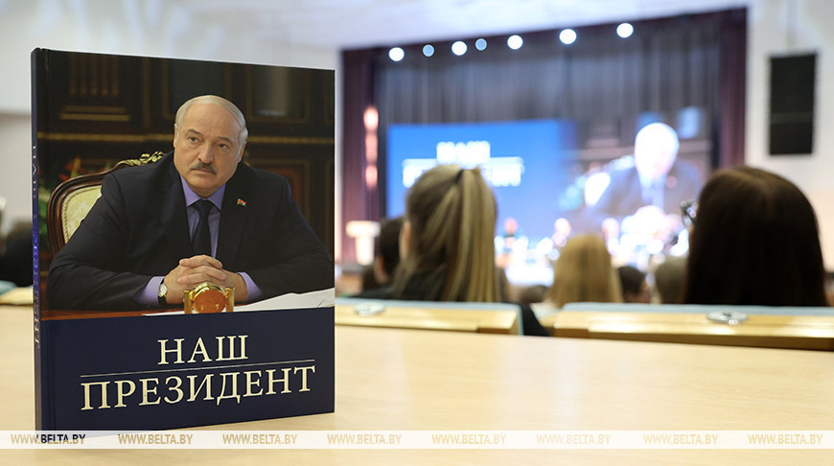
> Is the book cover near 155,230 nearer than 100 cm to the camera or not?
Yes
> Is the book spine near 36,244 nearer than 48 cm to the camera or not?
No
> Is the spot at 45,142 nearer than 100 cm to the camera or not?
Yes
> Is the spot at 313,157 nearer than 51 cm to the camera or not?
No
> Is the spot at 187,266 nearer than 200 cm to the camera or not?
Yes
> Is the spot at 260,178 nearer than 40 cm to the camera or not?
No
